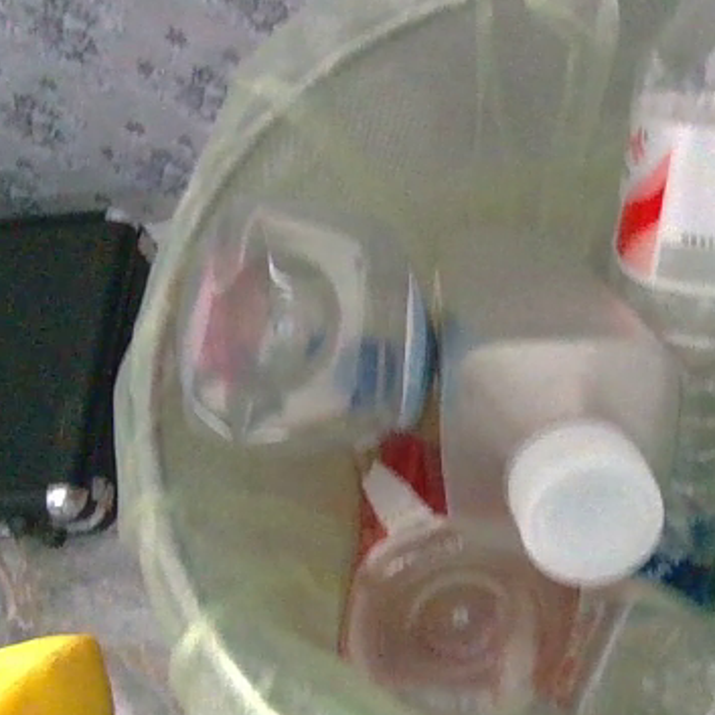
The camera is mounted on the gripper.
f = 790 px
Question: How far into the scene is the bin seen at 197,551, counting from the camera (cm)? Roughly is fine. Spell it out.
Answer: Nineteen centimetres.

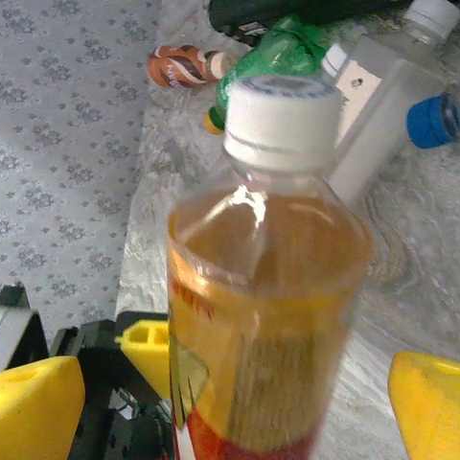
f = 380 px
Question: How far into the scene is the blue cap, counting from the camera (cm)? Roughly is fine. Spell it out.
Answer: Twenty-two centimetres.

